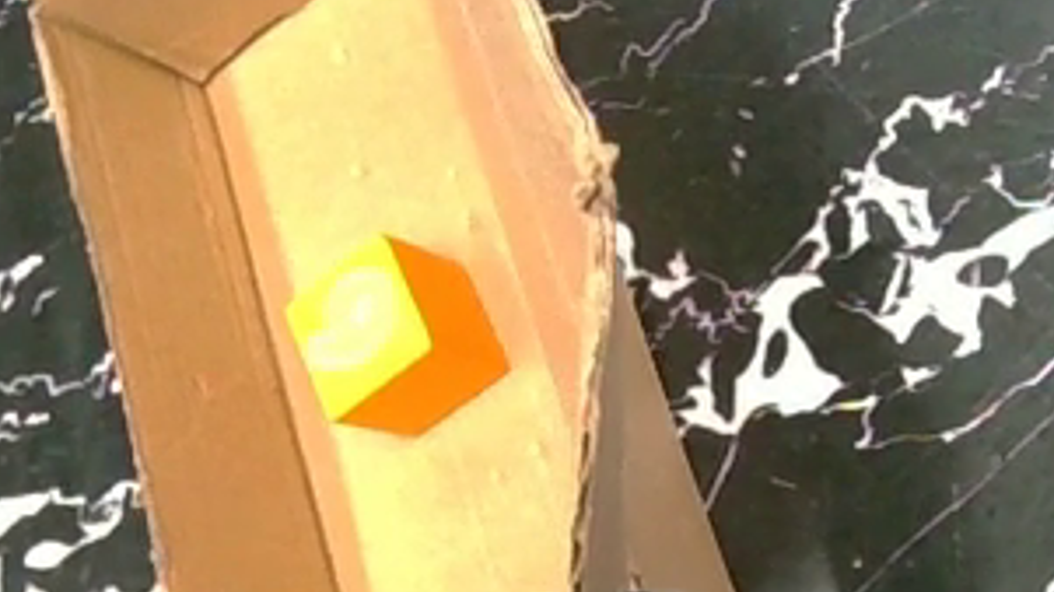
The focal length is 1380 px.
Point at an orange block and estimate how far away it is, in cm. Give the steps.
Pixel: (397, 331)
Opposite edges: (319, 391), (470, 283)
Span in pixels = sqrt((470 - 319)^2 + (391 - 283)^2) = 186 px
Actual span ≈ 3.9 cm
Depth = focal length * actual span / span in pixels = 1380 * 3.9 / 186 = 28.9 cm
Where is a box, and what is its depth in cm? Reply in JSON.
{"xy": [295, 50], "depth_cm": 32.6}
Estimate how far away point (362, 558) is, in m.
0.30
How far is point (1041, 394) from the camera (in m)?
0.25
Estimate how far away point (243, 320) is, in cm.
31.5
